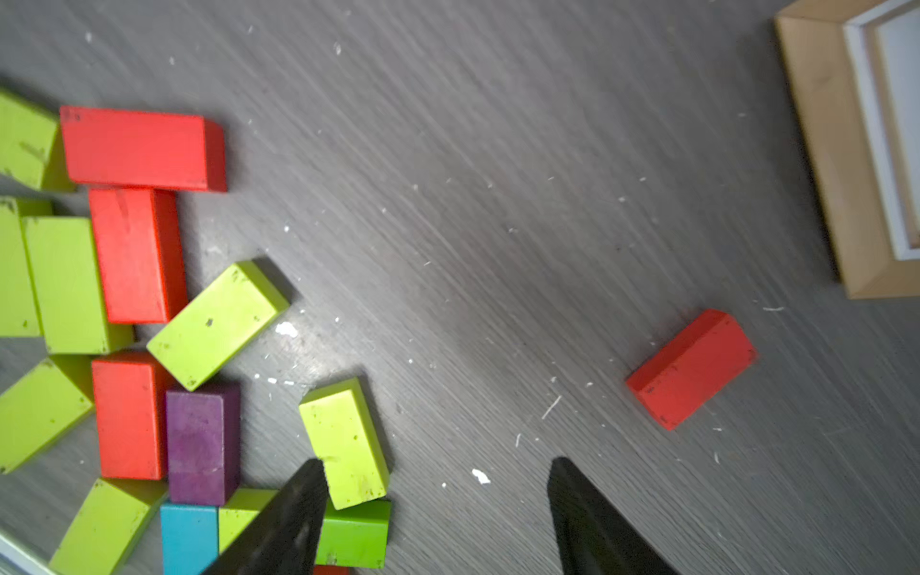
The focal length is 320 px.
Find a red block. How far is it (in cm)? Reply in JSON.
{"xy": [710, 352], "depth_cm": 16.8}
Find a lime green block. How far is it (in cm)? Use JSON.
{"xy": [78, 330], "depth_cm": 15.5}
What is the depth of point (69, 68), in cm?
15.5
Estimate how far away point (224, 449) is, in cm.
16.9
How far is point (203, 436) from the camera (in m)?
0.166
